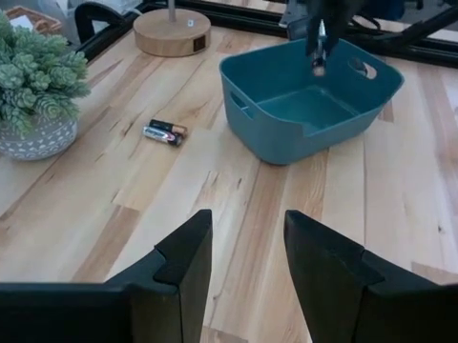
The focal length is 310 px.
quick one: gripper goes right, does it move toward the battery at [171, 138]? No
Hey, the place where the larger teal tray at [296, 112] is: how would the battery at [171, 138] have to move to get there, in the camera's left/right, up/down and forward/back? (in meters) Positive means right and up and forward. +0.167, +0.043, +0.057
